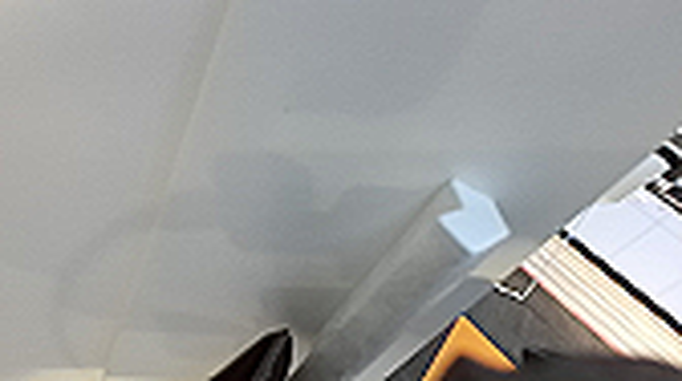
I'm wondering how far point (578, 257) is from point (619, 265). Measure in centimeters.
About 36.7 centimeters apart.
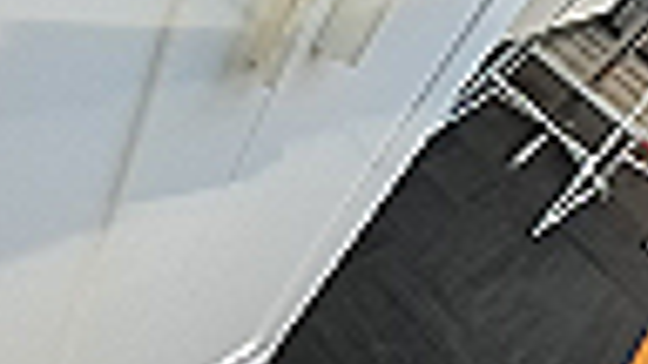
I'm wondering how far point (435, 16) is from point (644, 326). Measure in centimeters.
About 165.6 centimeters apart.
